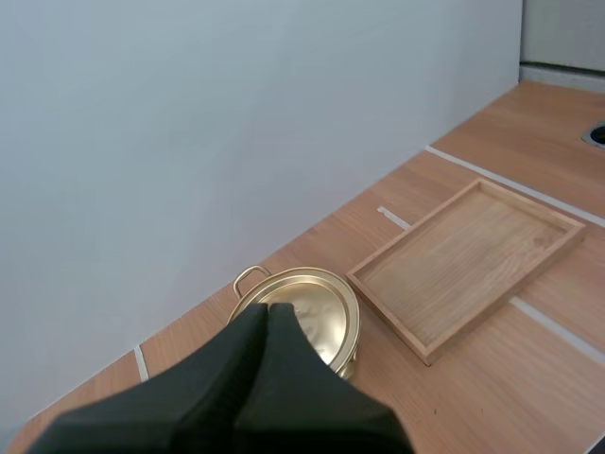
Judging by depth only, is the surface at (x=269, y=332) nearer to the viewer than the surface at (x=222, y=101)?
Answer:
yes
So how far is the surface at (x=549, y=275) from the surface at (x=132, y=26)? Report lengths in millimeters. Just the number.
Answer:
541
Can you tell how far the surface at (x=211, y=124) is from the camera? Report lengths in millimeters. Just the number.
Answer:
462
